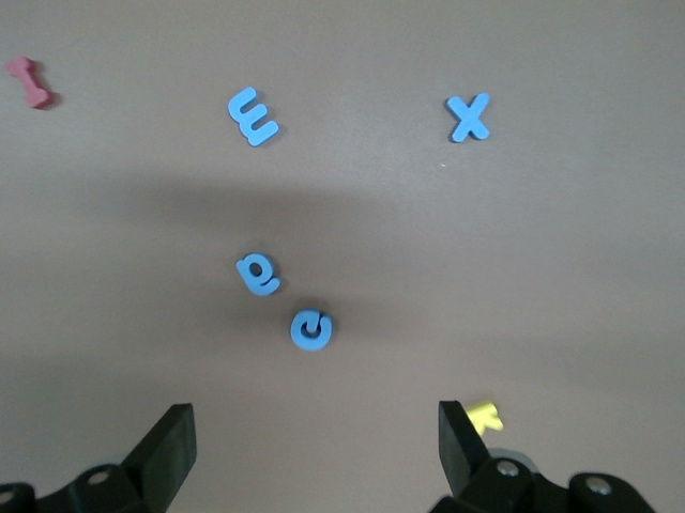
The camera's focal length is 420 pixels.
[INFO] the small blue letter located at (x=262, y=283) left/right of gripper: left
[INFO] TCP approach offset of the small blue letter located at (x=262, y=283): 156 mm
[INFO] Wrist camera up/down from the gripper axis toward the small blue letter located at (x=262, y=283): up
